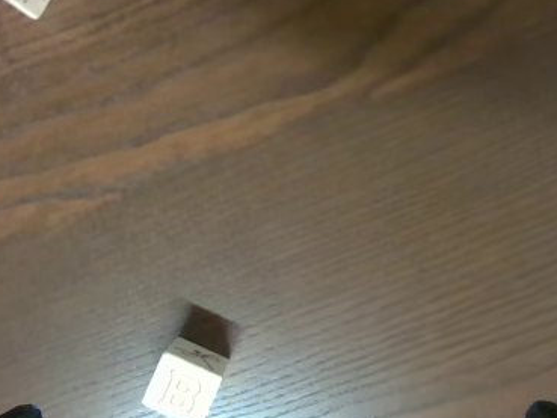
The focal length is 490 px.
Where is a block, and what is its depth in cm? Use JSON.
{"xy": [184, 384], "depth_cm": 23.1}
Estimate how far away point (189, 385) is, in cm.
23.1
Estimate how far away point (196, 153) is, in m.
0.252
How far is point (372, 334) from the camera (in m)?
0.257
